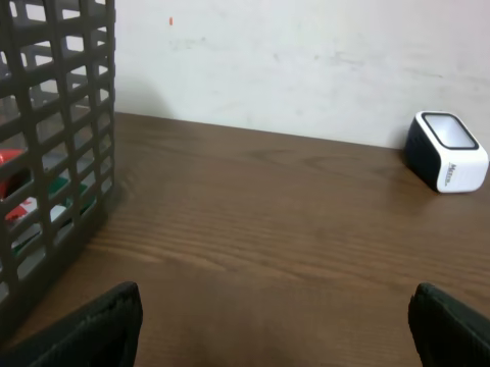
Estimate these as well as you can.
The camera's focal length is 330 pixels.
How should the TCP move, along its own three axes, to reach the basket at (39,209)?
16.2 centimetres left, 4.4 centimetres down, 12.5 centimetres forward
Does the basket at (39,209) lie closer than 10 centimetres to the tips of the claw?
No
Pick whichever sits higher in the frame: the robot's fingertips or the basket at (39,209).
The basket at (39,209)
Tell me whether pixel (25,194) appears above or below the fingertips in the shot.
Above
